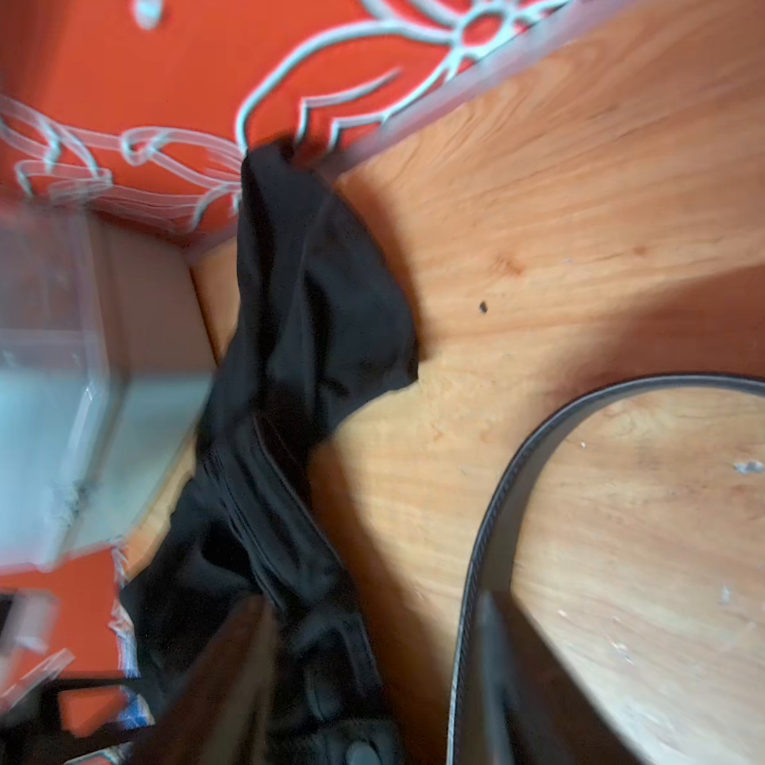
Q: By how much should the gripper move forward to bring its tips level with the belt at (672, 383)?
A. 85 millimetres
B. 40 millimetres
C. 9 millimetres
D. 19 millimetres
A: A.
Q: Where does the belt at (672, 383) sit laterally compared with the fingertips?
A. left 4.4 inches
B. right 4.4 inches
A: B.
